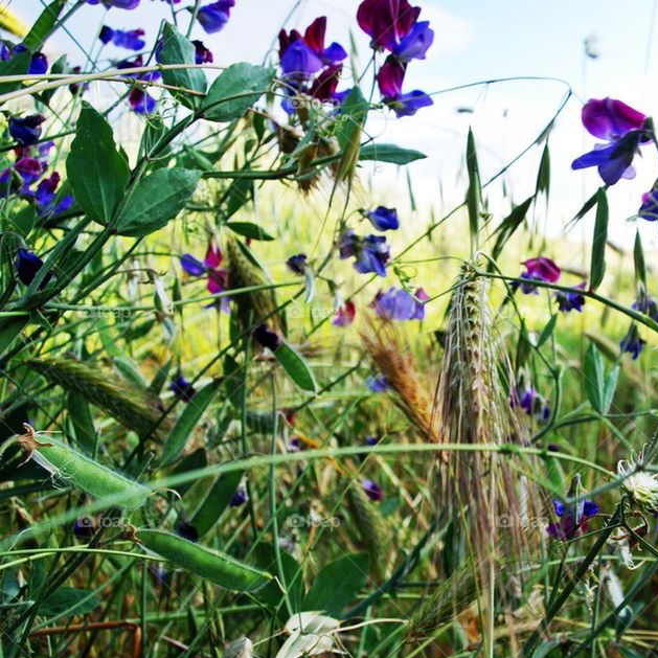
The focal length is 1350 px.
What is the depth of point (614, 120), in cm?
55.2
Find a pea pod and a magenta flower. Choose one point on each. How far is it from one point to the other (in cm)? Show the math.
Pea pod: pixel (203, 561), depth ≈ 56.8 cm
Magenta flower: pixel (611, 118), depth ≈ 55.2 cm
Gap across the image ≈ 24.9 cm
Depth gap = 56.8 - 55.2 = 1.6 cm
Straight-line distance = √(gap across the image² + depth gap²) = √(24.9² + 1.6²) = 25.0 cm
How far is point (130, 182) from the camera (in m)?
0.61
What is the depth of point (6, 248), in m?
0.64
